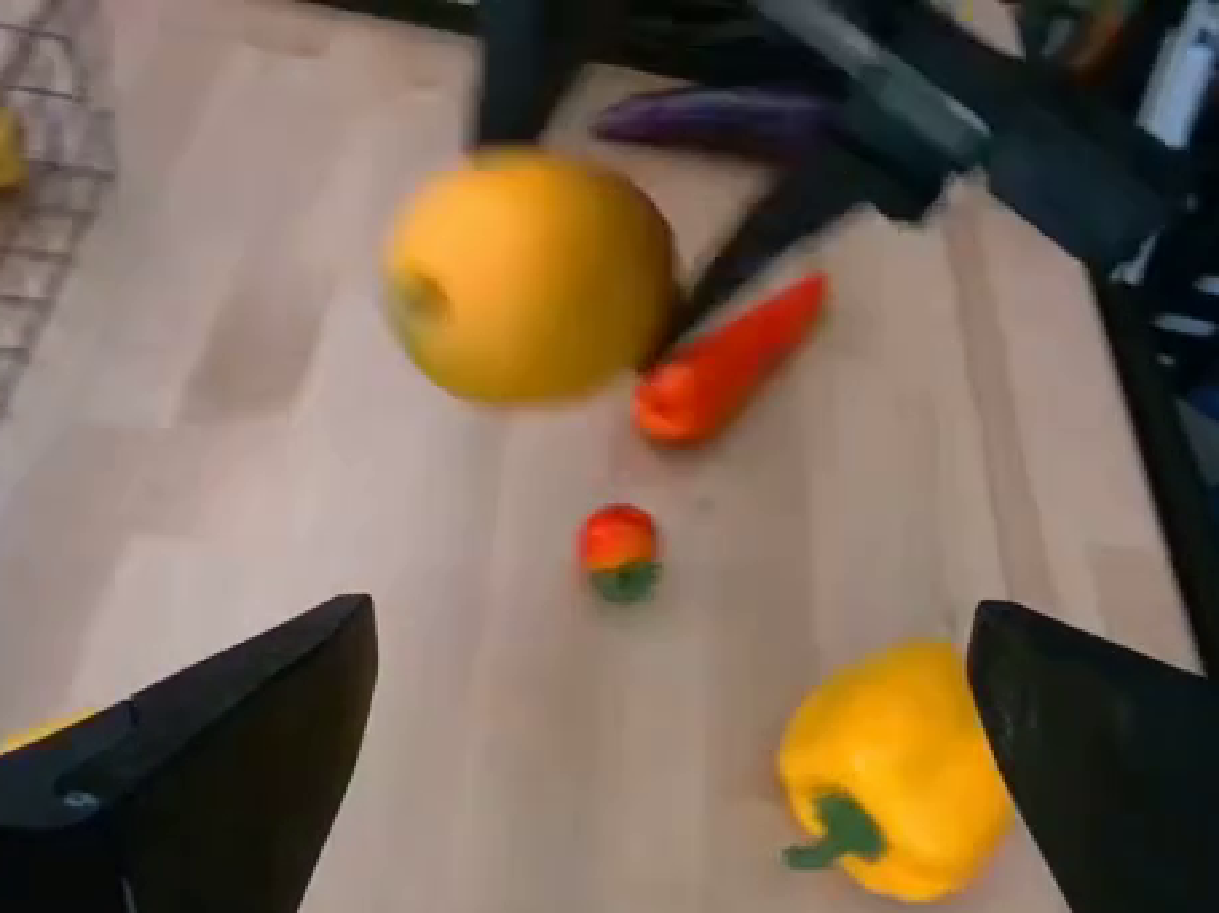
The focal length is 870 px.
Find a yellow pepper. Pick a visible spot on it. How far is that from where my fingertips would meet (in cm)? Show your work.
Where the fingertips would meet: pixel (674, 642), depth ≈ 11.0 cm
Yellow pepper: pixel (888, 772), depth ≈ 27.2 cm
Forward = object depth − fingertip depth = 27.2 − 11.0 = 16.2 cm
Right of the fingertips ≈ 8.2 cm
Down from the fingertips ≈ 7.0 cm
Distance = √(forward² + right² + down²) = √(16.2² + 8.2² + 7.0²) = 19.5 cm
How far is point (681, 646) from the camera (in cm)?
35.7
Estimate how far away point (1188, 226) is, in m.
0.666
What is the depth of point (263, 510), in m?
0.355
